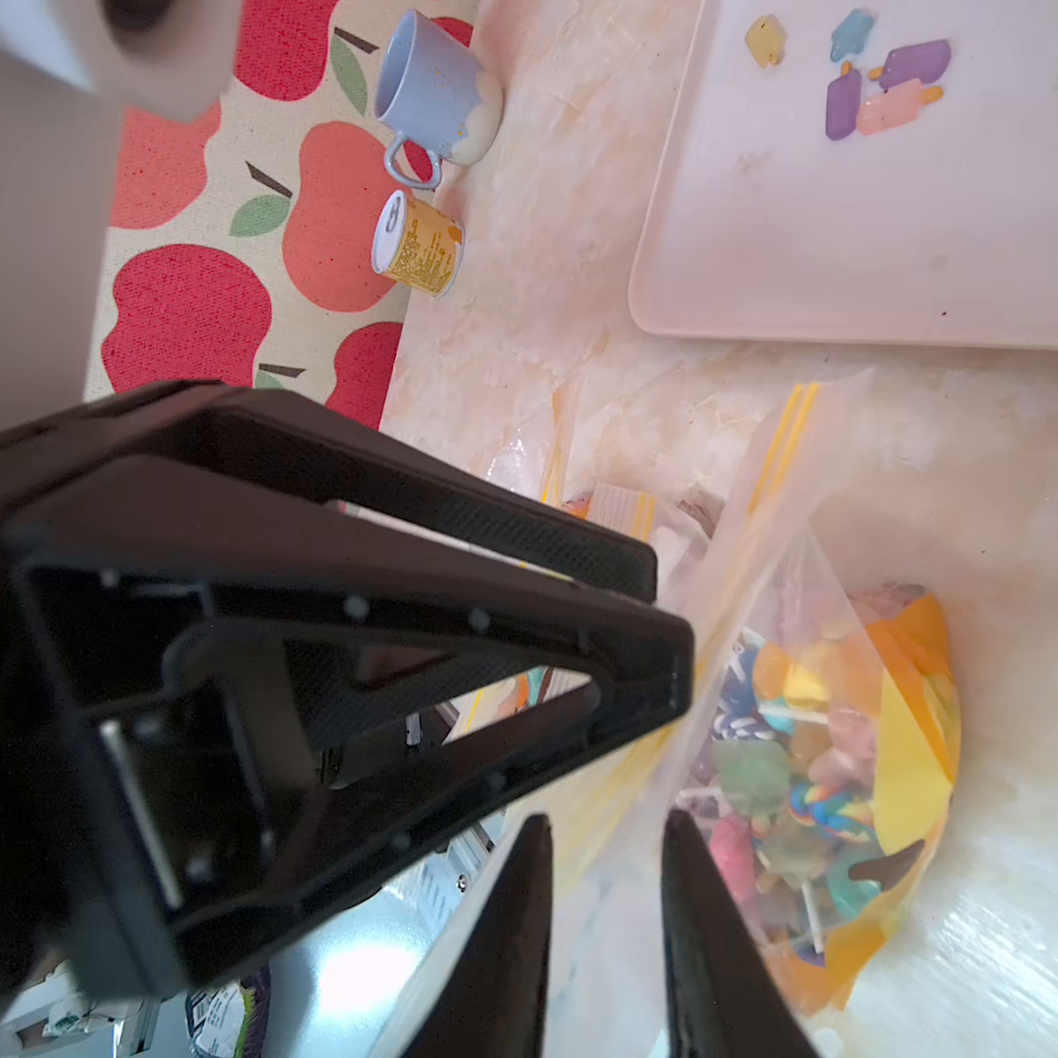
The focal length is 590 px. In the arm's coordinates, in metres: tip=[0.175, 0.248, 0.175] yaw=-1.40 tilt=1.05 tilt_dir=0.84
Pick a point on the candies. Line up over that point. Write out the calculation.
Candies: at (802, 778)
Where the gripper would land: (602, 848)
Offset right in the image ≈ -0.025 m, ignoring height (the point only appears right of the landing spot because of the viewpoint)
Offset up in the image ≈ -0.001 m
Image right, in the arm's axes = (cos(yaw), sin(yaw)) = (cos(-1.40), sin(-1.40)) = (0.170, -0.985)
Image up, in the arm's axes = (-sin(yaw), cos(yaw)) = (0.985, 0.170)
Move = offset right · image right + offset up · image up = -0.025 · (0.170, -0.985) + (-0.001) · (0.985, 0.170) = (-0.005, 0.024) m
Goal = tip + move = (0.175, 0.248) + (-0.005, 0.024) = (0.170, 0.272) m
Length of the move = √((-0.005)² + 0.024²) = 0.025 m
Already lined up (within 0.02 m)? 0.025 ≥ 0.02, so no
